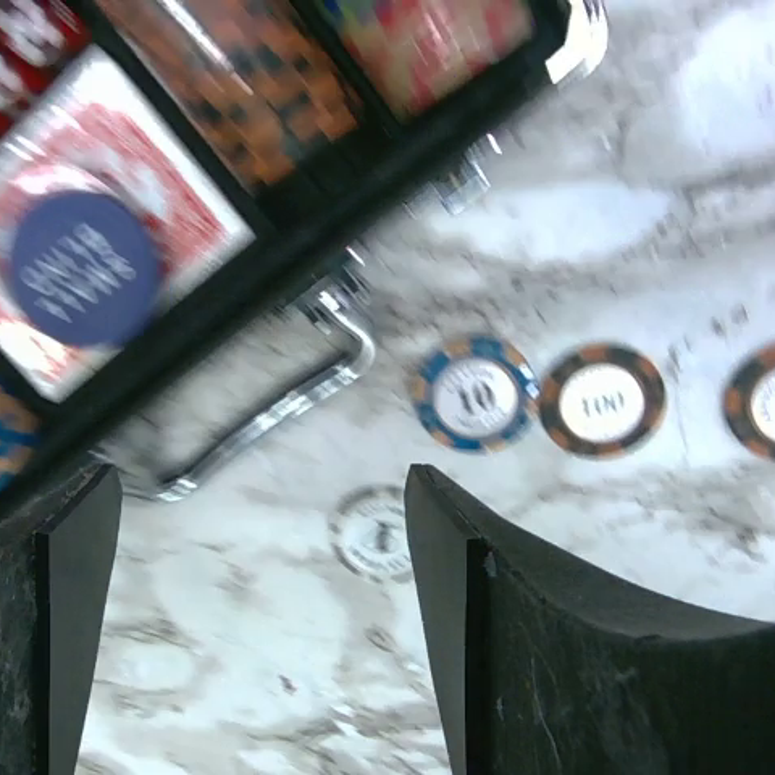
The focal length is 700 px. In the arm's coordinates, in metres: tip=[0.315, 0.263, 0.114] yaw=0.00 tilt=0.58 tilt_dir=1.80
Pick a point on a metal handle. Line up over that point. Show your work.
Metal handle: at (330, 305)
Where the gripper would land: (318, 362)
Gap right in the image ≈ 0.006 m
Gap up in the image ≈ 0.025 m
Image right, in the arm's axes = (cos(yaw), sin(yaw)) = (cos(0.00), sin(0.00)) = (1.000, 0.000)
Image up, in the arm's axes = (-sin(yaw), cos(yaw)) = (0.000, 1.000)
Move = gap right · image right + gap up · image up = 0.006 · (1.000, 0.000) + 0.025 · (0.000, 1.000) = (0.006, 0.025) m
Goal = tip + move = (0.315, 0.263) + (0.006, 0.025) = (0.321, 0.288) m
Distance to move = √(0.006² + 0.025²) = 0.026 m
Lined up to begin with (within 0.02 m)? 0.026 ≥ 0.02, so no
